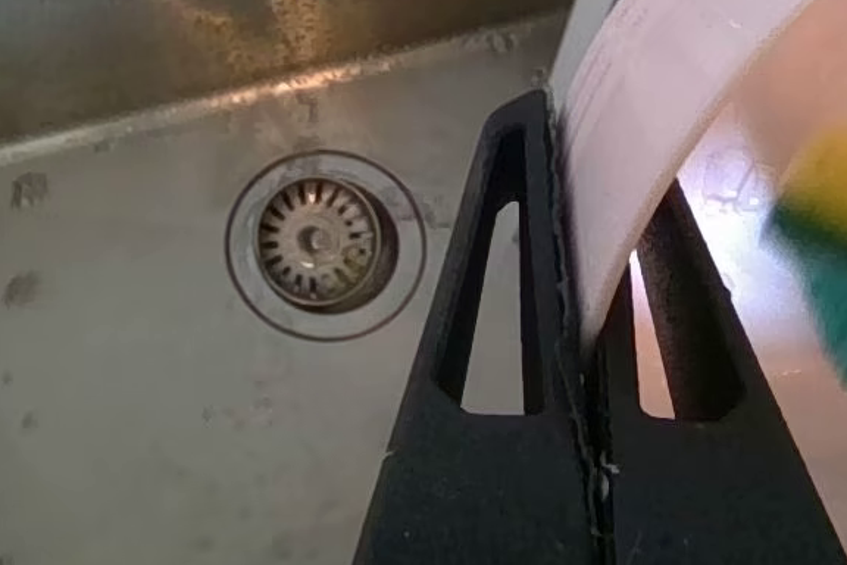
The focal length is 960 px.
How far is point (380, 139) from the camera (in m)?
0.617
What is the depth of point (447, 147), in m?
0.623
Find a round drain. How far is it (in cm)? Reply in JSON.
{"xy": [325, 243], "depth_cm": 58.2}
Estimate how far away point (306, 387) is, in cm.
54.5
